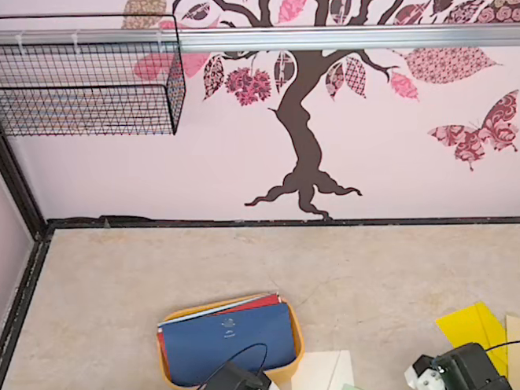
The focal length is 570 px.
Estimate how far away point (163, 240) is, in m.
1.217
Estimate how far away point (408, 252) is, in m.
1.189
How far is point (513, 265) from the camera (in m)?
1.182
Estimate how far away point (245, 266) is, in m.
1.179
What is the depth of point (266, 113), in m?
1.098
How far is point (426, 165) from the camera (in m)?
1.180
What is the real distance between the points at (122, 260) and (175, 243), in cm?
11.6
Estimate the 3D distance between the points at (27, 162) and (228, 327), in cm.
57.7
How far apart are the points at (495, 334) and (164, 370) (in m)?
0.602
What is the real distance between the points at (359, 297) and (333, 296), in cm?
5.0
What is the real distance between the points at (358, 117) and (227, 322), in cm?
47.0
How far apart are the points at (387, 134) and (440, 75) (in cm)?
15.1
